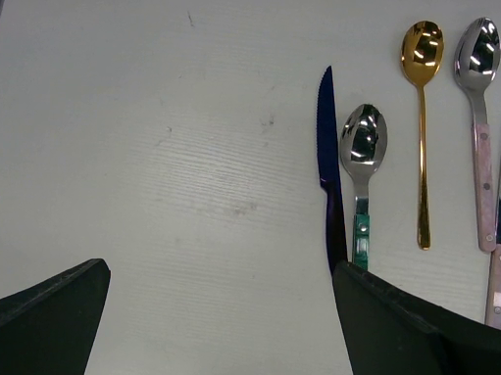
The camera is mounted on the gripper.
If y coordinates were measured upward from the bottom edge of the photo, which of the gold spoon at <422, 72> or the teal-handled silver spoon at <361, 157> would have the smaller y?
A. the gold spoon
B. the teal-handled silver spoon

B. the teal-handled silver spoon

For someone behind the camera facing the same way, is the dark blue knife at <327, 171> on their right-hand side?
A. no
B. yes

B. yes

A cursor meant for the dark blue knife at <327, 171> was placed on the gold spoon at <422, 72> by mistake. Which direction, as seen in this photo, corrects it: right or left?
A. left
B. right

A. left

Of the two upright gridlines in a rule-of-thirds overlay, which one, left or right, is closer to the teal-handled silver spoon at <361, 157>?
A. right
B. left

A. right

